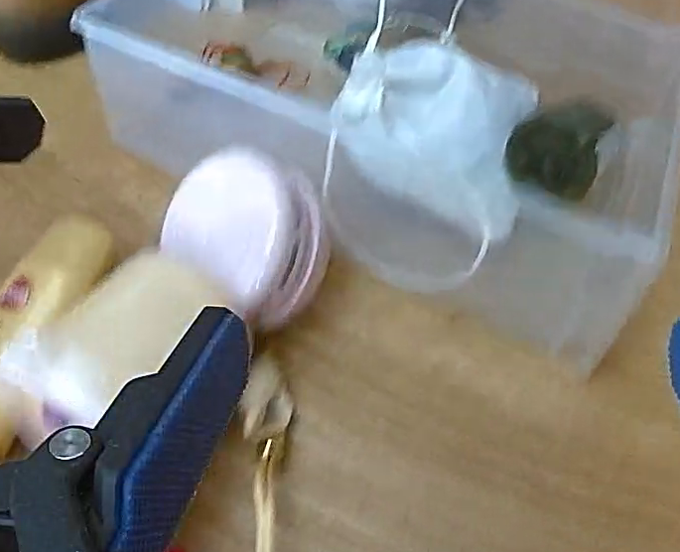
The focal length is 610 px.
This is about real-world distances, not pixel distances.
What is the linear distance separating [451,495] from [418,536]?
0.74 inches

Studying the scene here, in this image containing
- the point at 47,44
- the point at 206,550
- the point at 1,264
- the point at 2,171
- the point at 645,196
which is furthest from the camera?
the point at 47,44

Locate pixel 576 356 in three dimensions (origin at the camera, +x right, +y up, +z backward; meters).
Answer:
(0.089, -0.033, -0.222)

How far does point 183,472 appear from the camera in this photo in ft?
0.291

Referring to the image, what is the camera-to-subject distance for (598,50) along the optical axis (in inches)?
10.99

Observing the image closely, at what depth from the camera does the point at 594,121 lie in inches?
9.65

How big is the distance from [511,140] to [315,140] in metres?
0.088

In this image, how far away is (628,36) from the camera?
26.5 centimetres

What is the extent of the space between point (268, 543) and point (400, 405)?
7.1 centimetres

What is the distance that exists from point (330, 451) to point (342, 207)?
0.295 feet

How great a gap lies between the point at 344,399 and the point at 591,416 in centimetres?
9.2

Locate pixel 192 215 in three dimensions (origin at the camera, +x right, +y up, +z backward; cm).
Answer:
(-5.4, 2.0, -21.6)

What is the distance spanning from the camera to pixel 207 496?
0.643 feet

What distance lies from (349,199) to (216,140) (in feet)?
0.206

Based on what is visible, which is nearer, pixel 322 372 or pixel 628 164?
pixel 322 372

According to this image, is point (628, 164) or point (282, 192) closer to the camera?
point (282, 192)

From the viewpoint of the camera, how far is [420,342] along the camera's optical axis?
0.237 metres

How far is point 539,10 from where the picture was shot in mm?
280

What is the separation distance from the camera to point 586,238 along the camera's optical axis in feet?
0.570

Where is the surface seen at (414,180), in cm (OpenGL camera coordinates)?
(2.4, 3.1, -19.6)

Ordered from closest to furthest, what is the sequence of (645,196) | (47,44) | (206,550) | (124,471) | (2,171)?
1. (124,471)
2. (206,550)
3. (645,196)
4. (2,171)
5. (47,44)

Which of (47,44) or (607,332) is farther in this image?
(47,44)

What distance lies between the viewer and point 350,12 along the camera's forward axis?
360 millimetres
